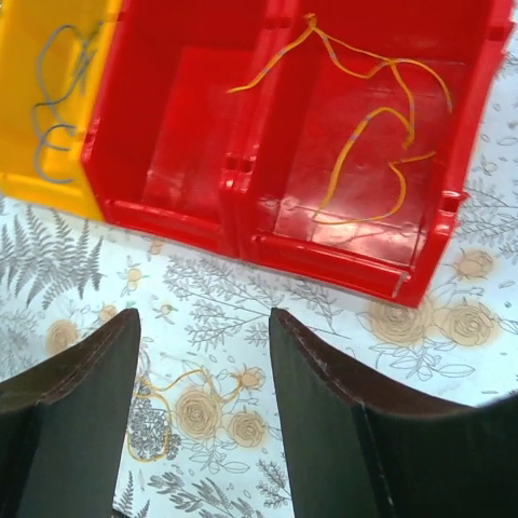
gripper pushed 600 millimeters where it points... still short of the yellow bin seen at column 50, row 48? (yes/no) no
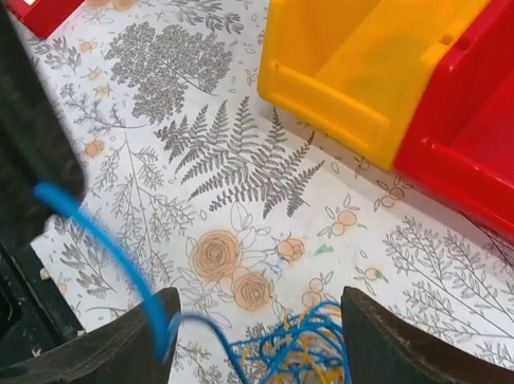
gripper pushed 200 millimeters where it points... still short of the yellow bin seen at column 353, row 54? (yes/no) yes
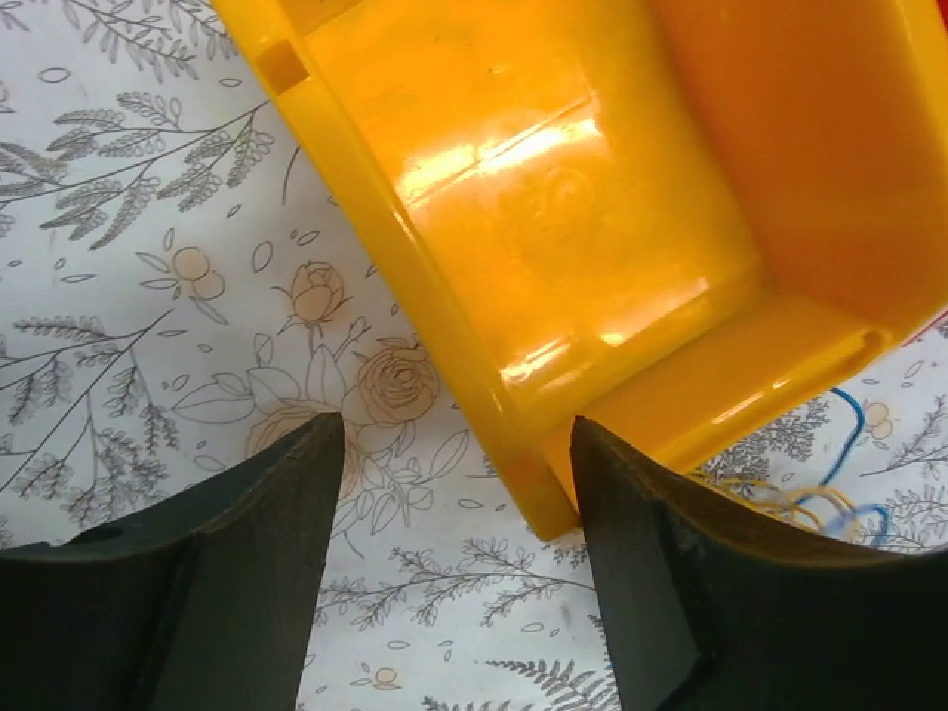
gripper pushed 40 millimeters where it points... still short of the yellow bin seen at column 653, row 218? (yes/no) yes
